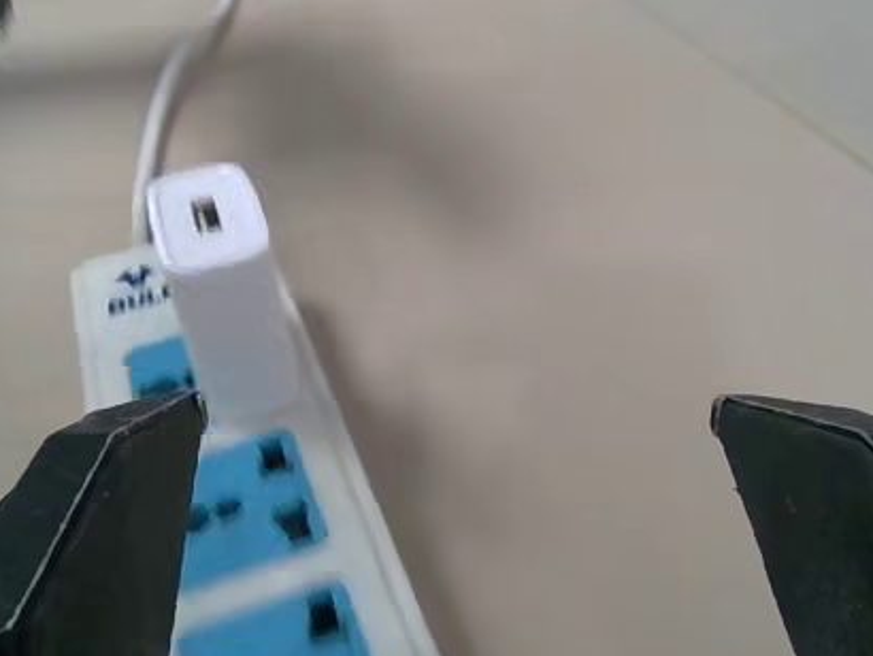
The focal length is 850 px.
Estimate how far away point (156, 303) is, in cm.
23.8
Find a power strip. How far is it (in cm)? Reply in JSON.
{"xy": [307, 646], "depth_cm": 17.0}
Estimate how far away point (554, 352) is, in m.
0.259
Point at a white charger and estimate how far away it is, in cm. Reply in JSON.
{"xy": [207, 224], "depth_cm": 18.6}
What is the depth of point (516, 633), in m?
0.192
